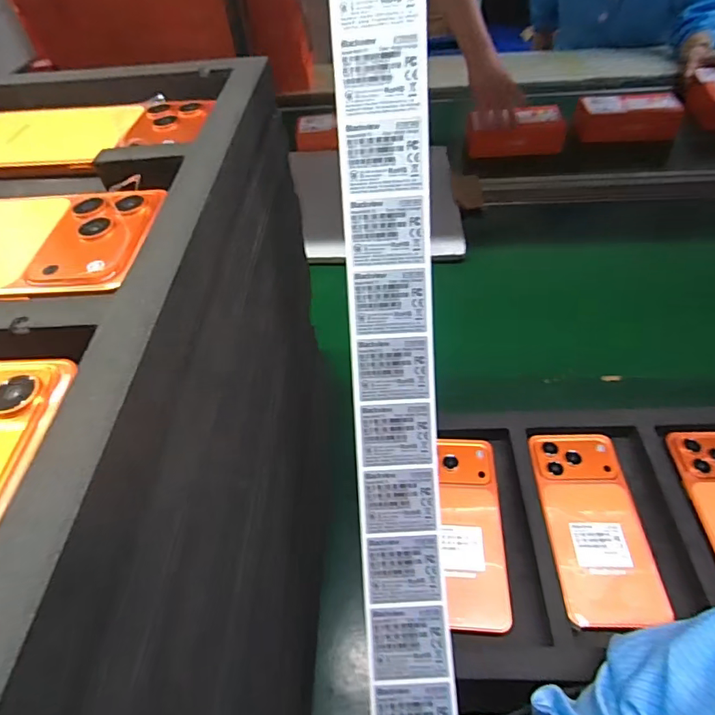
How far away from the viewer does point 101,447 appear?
131 mm

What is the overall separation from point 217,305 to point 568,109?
1123 mm

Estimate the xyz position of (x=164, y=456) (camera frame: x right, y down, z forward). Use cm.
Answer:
(-6.5, 3.3, 16.2)

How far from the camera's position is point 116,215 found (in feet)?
0.749

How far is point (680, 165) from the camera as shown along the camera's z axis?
3.443 feet

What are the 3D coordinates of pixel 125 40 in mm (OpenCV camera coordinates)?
(-607, -830, 1269)

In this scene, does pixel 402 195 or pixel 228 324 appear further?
pixel 402 195

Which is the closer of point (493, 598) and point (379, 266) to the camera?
point (379, 266)

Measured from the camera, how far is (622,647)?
295 mm

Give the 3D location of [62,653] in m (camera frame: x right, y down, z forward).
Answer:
(-0.069, 0.069, 0.111)

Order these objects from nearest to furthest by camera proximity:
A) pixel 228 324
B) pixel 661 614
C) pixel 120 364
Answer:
pixel 120 364 < pixel 228 324 < pixel 661 614

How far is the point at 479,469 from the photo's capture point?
44.0 cm

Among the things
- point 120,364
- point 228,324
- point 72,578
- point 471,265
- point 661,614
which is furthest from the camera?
point 471,265

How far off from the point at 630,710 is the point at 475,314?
3.740 ft

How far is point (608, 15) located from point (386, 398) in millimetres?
1676

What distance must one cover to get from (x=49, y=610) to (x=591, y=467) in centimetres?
43.3

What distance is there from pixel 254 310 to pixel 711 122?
1.149 meters

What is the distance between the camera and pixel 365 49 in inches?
9.23

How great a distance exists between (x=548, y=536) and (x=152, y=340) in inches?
14.45

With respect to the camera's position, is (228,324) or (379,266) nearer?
(228,324)

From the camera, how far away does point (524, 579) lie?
1.225 feet

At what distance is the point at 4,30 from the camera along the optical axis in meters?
1.074

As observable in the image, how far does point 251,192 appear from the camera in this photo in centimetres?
27.2
